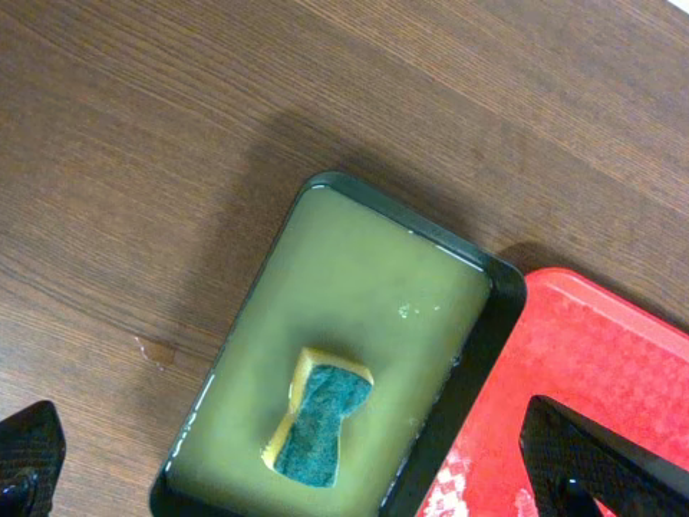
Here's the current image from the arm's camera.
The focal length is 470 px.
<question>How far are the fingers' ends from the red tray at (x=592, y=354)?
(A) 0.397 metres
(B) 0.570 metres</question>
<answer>A</answer>
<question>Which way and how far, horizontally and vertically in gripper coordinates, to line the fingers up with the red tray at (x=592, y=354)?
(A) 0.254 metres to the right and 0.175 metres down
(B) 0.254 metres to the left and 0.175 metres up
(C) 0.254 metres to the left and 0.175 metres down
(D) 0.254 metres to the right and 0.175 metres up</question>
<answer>A</answer>
